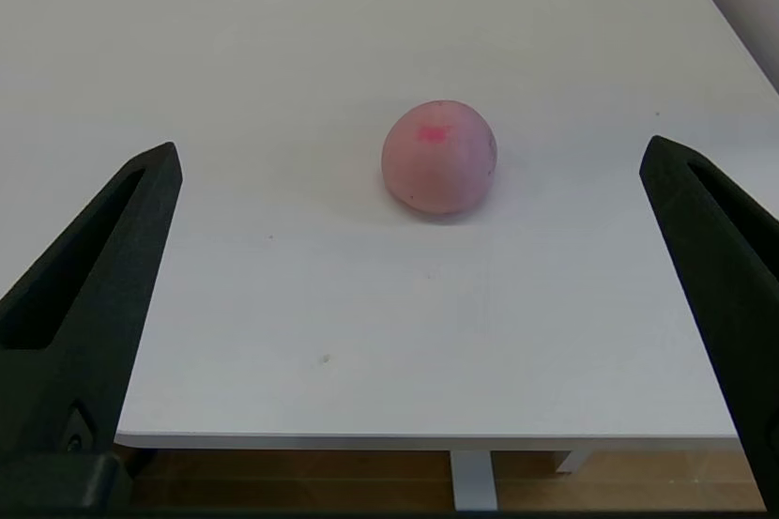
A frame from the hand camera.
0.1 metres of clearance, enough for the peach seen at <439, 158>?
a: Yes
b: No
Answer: a
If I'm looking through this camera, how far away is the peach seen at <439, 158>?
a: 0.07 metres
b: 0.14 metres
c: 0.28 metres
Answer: c
